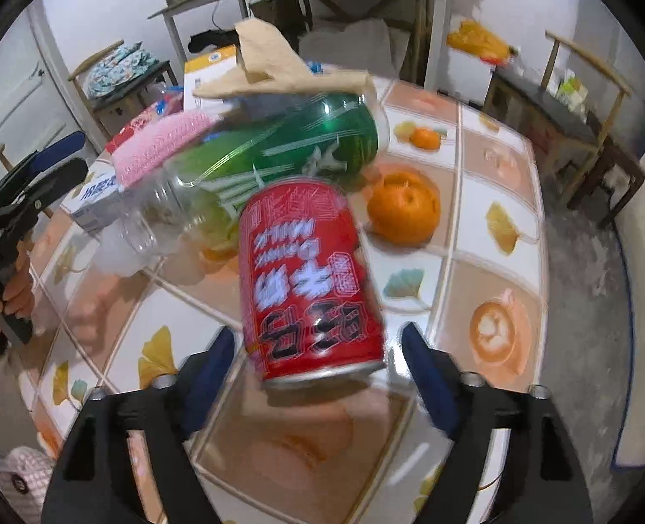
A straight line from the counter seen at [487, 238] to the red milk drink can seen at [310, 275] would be 158 millimetres long.
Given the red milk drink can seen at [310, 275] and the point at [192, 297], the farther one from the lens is the point at [192, 297].
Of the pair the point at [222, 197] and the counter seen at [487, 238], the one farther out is the counter seen at [487, 238].
